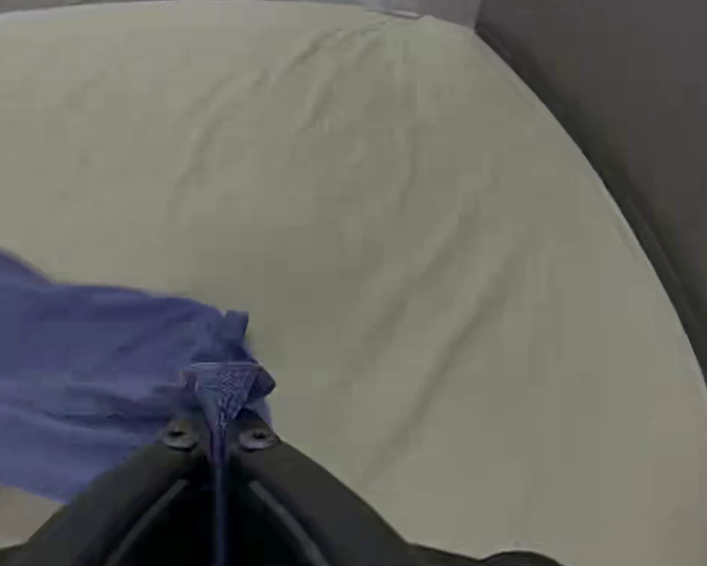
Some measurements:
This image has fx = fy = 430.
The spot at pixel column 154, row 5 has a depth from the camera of 72.2 centimeters.
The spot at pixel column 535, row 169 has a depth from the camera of 61.6 centimeters.
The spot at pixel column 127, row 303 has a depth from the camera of 32.8 centimeters.
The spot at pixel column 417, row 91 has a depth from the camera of 67.3 centimeters.
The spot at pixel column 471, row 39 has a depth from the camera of 89.6 centimeters.
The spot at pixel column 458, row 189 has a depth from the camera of 54.2 centimeters.
